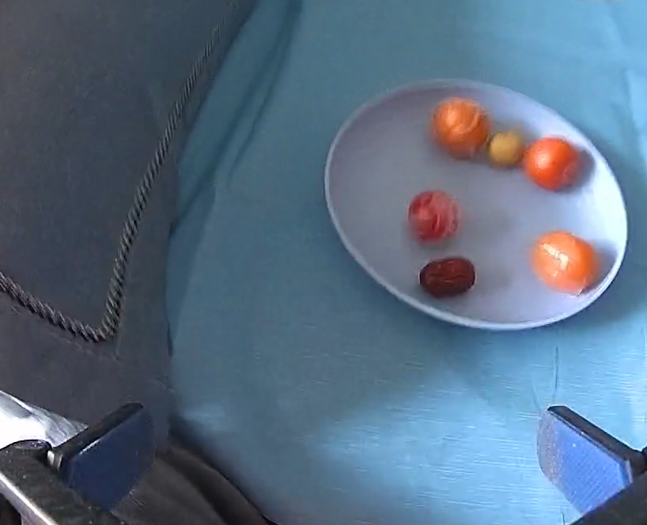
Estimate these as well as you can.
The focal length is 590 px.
- depth order the spot at pixel [592, 295] vs the spot at pixel [25, 62] - farther: The spot at pixel [592, 295]
- the spot at pixel [146, 519] depth from viewpoint: 221 mm
- measured depth of the spot at pixel [527, 302]: 330 mm
- distance camera to the spot at pixel [214, 399]: 297 mm
- distance from the spot at pixel [307, 47] to the spot at pixel [592, 295]: 286 mm
- point-to-point distance the spot at pixel [311, 120]–the spot at pixel [25, 62]: 205 mm
